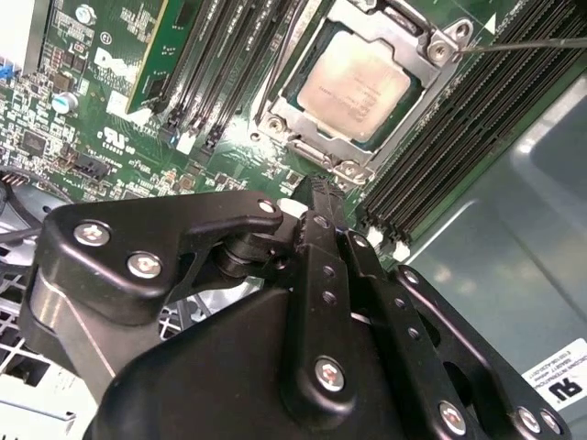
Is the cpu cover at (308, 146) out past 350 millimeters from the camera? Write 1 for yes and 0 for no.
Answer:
0
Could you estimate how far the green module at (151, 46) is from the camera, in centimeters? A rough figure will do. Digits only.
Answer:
14
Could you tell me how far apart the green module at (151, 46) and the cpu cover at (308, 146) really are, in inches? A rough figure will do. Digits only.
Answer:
3
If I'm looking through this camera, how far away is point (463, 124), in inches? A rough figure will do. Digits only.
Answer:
7
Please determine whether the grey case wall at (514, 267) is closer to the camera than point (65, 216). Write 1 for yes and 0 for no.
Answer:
0
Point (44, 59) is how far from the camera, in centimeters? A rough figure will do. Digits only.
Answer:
17
